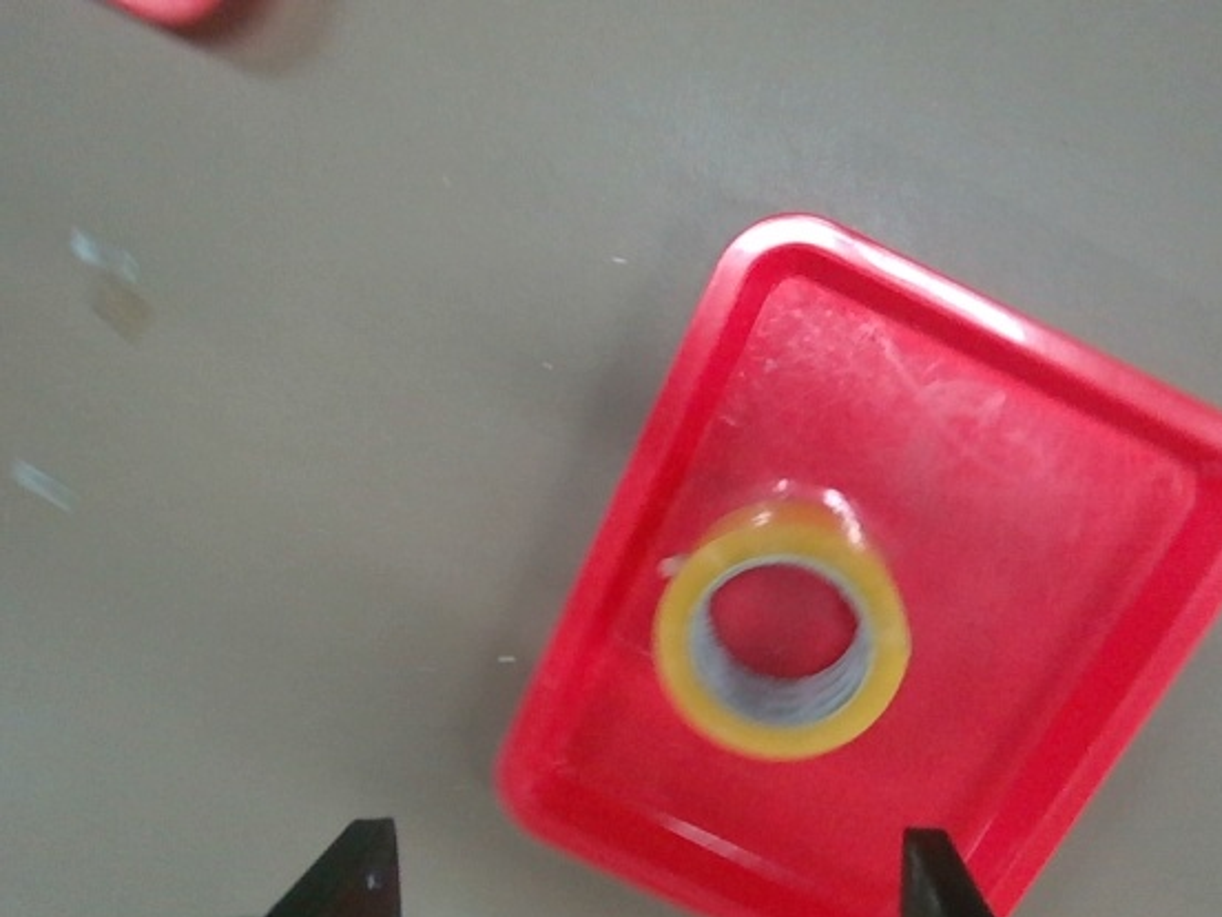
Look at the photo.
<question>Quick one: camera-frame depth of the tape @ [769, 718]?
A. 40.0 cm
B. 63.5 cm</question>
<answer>A.</answer>
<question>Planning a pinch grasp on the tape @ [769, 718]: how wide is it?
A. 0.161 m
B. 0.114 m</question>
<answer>B.</answer>
